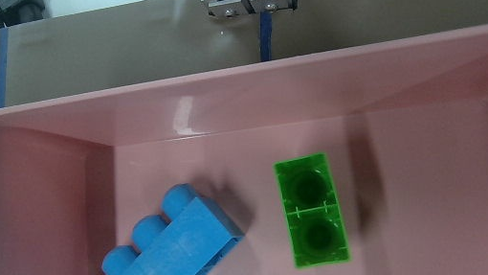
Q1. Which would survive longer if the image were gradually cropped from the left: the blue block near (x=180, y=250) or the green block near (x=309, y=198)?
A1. The green block

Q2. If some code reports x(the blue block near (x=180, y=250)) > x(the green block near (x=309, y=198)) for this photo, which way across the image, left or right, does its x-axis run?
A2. Left

